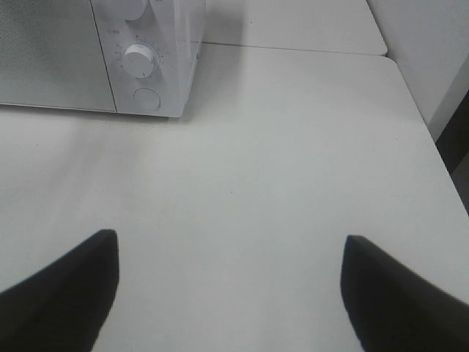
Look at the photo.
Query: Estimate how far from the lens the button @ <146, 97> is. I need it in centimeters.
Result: 49.6 centimeters
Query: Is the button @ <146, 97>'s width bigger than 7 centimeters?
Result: no
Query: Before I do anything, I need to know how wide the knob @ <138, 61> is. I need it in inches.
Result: 1.5 inches
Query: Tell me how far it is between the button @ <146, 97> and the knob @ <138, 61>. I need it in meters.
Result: 0.066 meters
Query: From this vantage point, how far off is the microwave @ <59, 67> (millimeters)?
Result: 470 millimeters
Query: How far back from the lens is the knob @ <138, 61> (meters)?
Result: 0.440 meters
